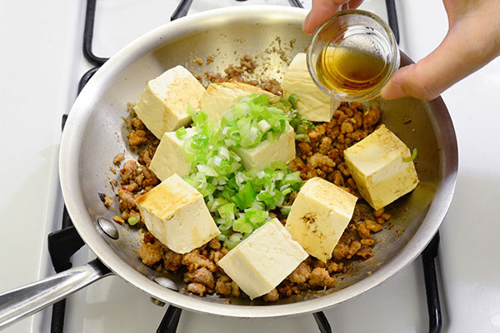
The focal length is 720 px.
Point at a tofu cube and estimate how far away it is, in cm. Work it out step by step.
Position in the image: (263, 259)
Endpoints: (233, 280), (292, 240)
Size in pixels = sqrt((292 - 233)^2 + (280 - 240)^2) = 71 px
True size: about 4.4 cm
Distance = focal length * true size / size in pixels = 720 * 4.4 / 71 = 44.6 cm
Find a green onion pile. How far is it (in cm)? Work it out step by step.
Position in the image: (227, 171)
Endpoints: (229, 247), (252, 94)
Size in pixels = sqrt((252 - 229)^2 + (247 - 94)^2) = 155 px
True size: about 10.5 cm
Distance = focal length * true size / size in pixels = 720 * 10.5 / 155 = 48.8 cm
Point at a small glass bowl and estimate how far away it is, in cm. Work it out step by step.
Position in the image: (357, 38)
Endpoints: (311, 42), (398, 54)
Size in pixels = sqrt((398 - 311)^2 + (54 - 42)^2) = 88 px
True size: about 6.0 cm
Distance = focal length * true size / size in pixels = 720 * 6.0 / 88 = 49.1 cm
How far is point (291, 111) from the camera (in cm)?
51.9
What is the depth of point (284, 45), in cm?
54.3
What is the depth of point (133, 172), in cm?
50.3
